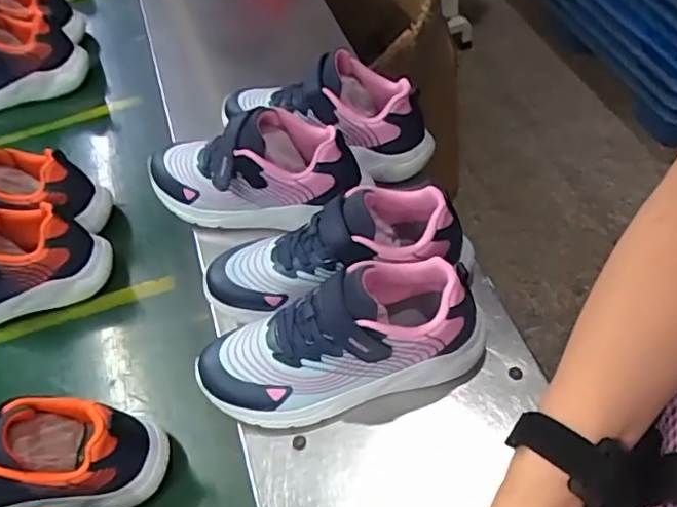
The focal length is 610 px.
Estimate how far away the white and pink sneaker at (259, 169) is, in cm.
64.3
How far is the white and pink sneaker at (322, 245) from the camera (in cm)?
55.9
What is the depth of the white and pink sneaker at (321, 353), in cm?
51.4
